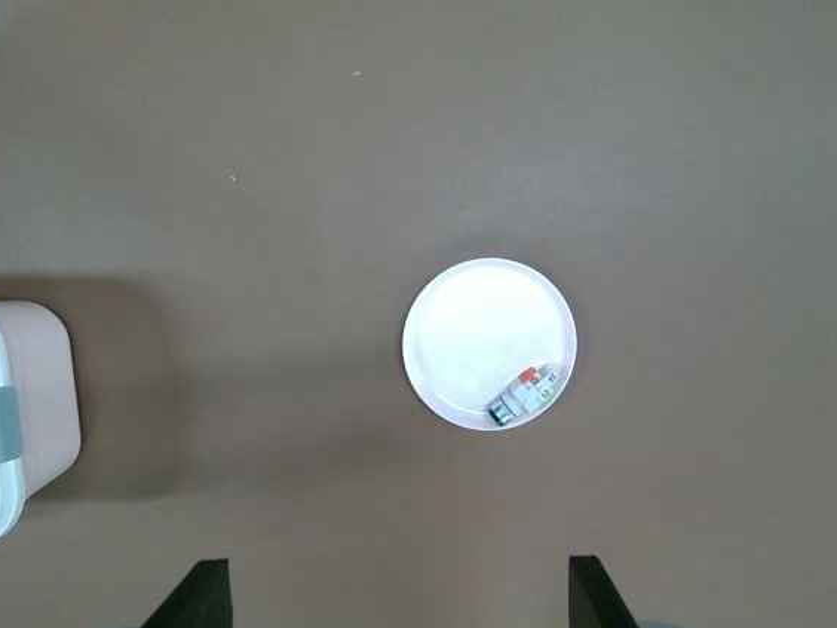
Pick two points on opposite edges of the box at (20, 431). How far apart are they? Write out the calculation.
Actual span ≈ 20.8 cm
Endpoints: (20, 302), (20, 514)
Span in pixels = 514 - 302 = 212 px
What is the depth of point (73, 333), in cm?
62.6
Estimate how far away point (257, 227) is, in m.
0.61
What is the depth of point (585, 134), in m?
0.59
